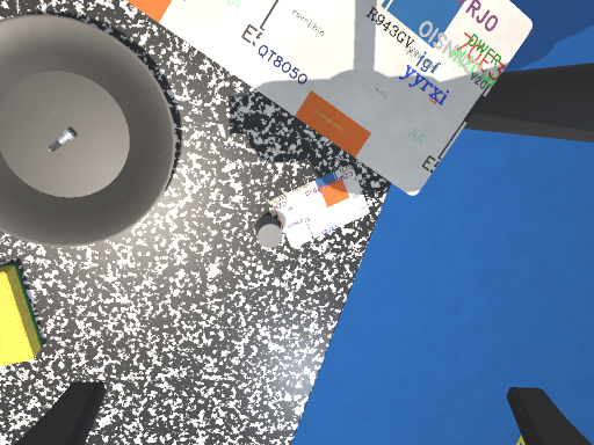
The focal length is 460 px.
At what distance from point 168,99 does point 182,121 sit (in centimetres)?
2.2

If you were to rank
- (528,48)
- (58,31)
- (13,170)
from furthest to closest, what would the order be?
(528,48)
(13,170)
(58,31)

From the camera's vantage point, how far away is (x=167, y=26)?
0.393 meters

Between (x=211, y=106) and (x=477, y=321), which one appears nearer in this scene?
(x=211, y=106)

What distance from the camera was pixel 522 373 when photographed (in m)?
1.358

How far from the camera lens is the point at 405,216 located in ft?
3.851

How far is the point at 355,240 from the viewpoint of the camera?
1.542ft

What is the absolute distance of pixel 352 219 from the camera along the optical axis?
463mm

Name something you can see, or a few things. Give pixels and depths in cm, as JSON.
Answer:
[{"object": "cylinder", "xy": [268, 232], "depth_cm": 41.9}, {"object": "plate", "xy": [103, 121], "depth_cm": 40.0}, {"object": "card", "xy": [320, 206], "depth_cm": 45.4}, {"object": "bolt", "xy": [62, 139], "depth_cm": 39.1}]

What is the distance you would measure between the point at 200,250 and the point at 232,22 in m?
0.209

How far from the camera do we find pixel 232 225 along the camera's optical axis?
0.445 meters

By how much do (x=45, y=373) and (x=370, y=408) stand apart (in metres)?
1.033

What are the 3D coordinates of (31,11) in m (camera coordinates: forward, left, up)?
(0.375, 0.214, 0.171)

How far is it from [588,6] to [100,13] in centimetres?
118.4

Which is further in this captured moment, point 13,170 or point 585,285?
point 585,285

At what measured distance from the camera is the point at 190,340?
468 millimetres

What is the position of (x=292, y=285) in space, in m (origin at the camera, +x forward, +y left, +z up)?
(0.471, 0.004, -0.064)

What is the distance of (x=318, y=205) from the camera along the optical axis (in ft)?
1.488
